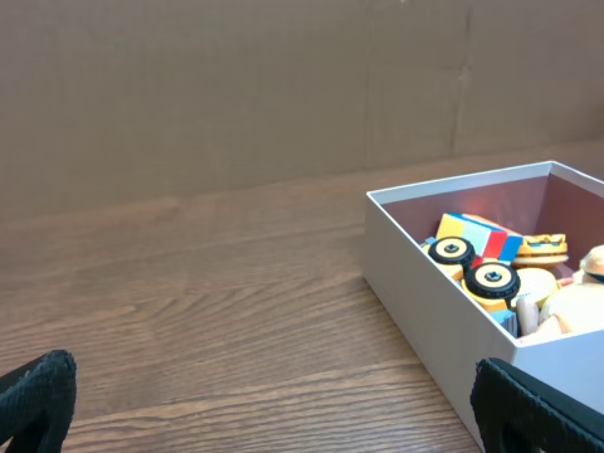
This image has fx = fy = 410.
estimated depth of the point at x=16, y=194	54 cm
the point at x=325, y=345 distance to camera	33 cm
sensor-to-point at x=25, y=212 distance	55 cm
